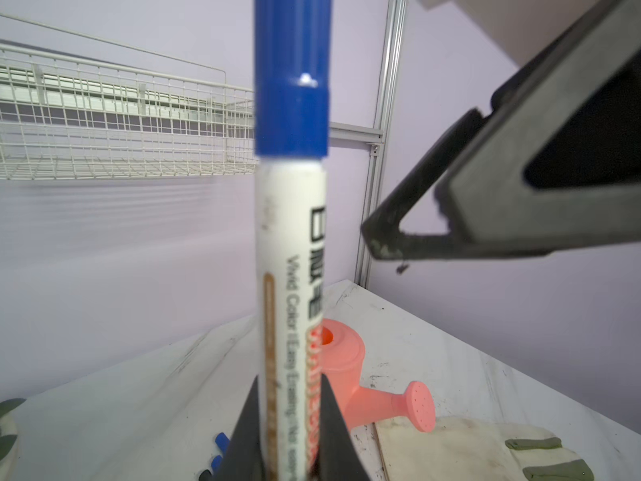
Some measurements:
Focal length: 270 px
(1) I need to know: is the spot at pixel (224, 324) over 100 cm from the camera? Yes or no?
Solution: No
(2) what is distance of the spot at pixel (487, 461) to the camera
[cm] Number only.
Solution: 35.3
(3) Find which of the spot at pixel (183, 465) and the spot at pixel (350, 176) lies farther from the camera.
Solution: spot at pixel (350, 176)
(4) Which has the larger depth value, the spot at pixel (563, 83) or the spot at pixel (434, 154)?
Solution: spot at pixel (434, 154)
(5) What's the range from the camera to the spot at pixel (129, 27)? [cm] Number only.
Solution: 32.0
